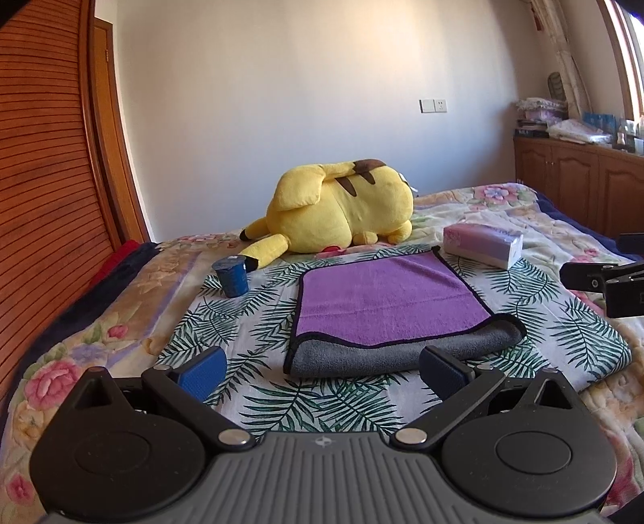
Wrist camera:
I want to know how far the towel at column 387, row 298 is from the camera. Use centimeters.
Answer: 45.9
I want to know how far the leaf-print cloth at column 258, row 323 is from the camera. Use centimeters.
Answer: 45.7
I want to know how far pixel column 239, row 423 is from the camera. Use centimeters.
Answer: 27.8
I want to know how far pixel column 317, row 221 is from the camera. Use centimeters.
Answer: 70.0
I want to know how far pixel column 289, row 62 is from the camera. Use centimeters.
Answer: 134.9
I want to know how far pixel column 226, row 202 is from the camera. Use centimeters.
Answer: 169.6
